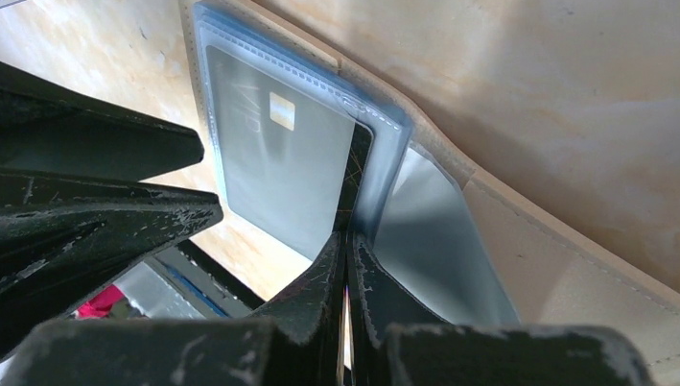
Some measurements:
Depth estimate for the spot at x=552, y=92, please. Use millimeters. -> 76
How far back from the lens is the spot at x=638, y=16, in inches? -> 2.4
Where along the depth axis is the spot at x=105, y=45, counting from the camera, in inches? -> 7.8
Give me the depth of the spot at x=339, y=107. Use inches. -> 4.1
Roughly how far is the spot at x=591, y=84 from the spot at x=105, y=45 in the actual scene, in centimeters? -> 20.8
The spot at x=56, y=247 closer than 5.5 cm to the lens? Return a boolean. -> False
